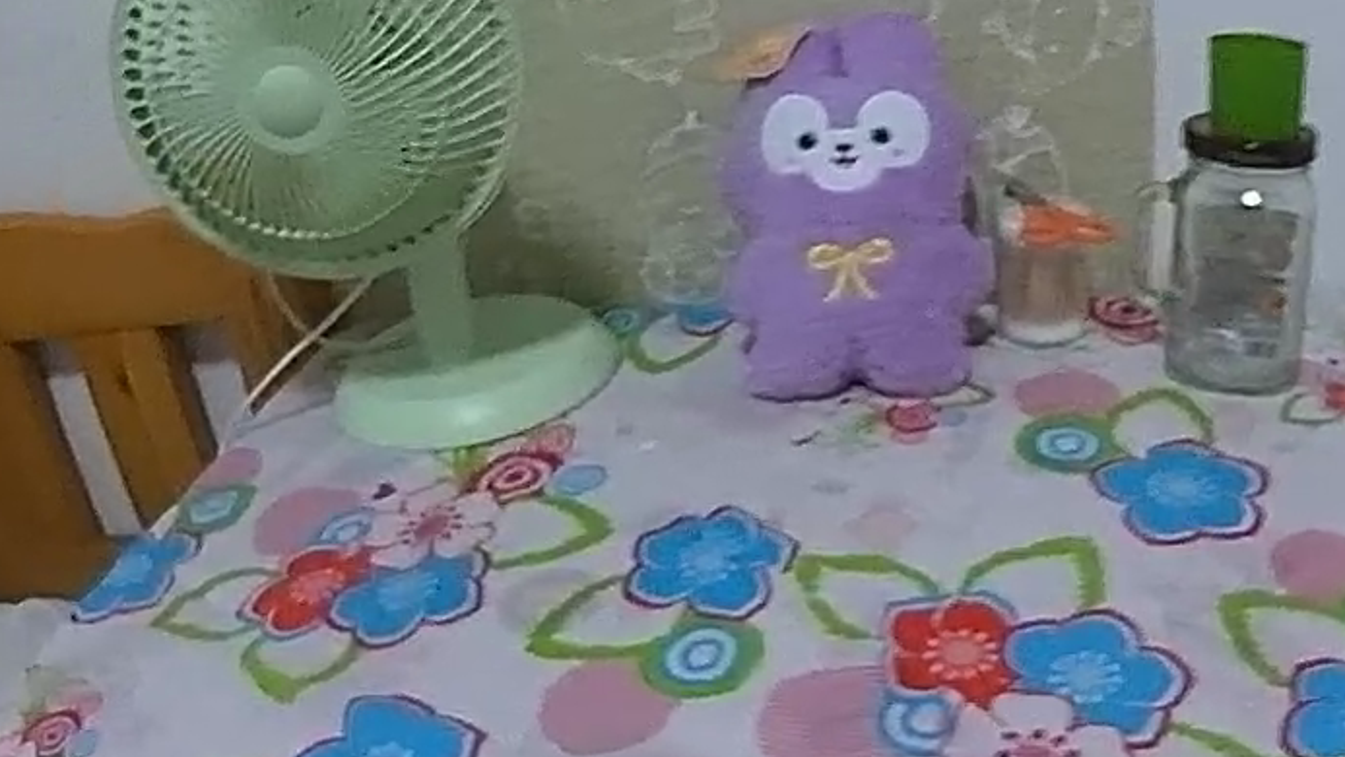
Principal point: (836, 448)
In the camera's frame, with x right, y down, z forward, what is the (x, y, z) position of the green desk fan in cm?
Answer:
(-23.0, -20.1, 47.3)
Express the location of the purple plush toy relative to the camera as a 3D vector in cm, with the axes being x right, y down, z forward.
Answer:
(0.7, -15.9, 61.9)
